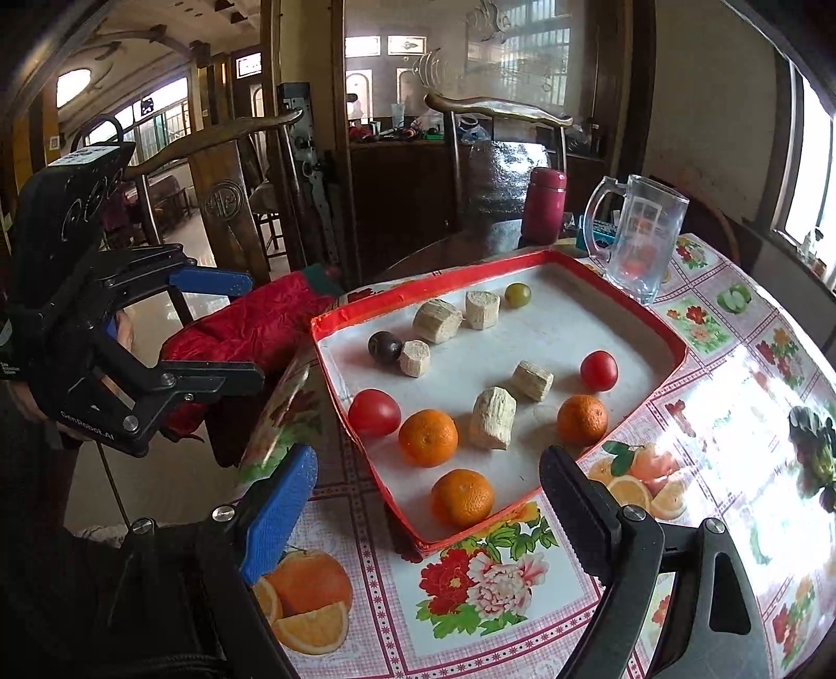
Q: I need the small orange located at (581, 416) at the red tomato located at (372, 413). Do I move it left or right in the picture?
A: left
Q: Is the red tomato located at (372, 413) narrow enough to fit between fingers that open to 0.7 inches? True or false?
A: false
